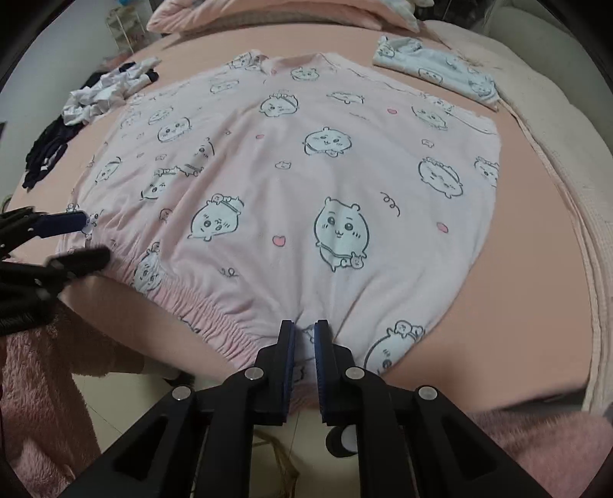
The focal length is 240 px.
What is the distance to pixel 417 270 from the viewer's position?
12.8 centimetres

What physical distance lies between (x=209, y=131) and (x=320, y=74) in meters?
0.170

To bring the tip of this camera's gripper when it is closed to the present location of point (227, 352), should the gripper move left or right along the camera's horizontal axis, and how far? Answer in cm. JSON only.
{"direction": "left", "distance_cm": 4.4}

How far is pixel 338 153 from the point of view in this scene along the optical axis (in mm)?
167

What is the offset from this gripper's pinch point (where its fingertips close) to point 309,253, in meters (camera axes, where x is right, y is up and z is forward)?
(0.000, 0.044, 0.003)

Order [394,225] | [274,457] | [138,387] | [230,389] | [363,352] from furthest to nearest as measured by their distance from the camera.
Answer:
[138,387]
[274,457]
[394,225]
[363,352]
[230,389]

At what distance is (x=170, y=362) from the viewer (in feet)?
0.389

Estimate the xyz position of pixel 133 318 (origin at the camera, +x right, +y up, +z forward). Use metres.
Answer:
(-0.117, -0.034, 0.126)

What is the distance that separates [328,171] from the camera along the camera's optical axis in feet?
0.519

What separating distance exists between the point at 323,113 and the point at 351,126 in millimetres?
34

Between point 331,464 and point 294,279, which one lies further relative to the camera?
point 331,464

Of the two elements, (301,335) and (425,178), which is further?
(425,178)

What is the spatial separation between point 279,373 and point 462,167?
21.7cm

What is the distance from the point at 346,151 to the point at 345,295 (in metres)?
0.113

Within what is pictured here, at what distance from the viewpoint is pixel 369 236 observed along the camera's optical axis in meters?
0.136

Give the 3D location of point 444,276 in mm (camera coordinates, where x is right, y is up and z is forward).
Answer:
(83, -5, 126)

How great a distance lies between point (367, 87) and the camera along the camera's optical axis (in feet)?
0.720

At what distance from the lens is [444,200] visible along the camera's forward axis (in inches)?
5.87

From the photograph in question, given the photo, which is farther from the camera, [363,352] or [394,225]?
[394,225]

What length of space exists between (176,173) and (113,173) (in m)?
0.113

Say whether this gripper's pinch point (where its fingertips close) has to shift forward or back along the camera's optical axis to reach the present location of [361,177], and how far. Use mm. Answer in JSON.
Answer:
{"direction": "forward", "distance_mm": 27}

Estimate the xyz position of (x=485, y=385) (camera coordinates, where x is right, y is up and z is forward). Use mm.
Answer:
(113, -75, 104)

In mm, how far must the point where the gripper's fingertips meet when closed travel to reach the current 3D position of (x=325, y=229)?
60

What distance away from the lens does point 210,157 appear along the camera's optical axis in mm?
173

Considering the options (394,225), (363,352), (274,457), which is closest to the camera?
(363,352)

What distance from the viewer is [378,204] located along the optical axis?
0.478 ft
